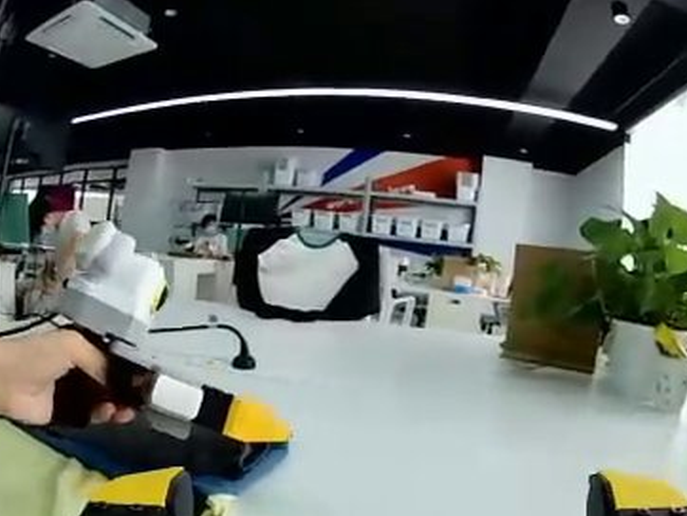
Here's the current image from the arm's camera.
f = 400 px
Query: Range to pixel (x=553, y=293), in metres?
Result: 0.674 metres
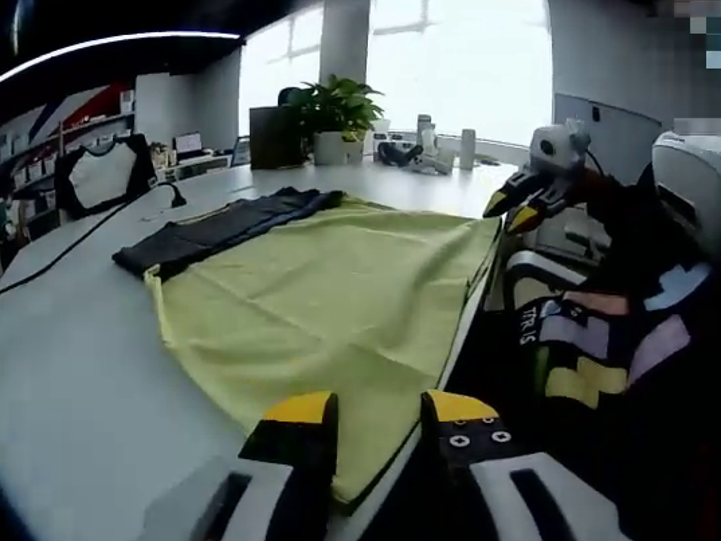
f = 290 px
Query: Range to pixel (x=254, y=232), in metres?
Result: 0.313 metres
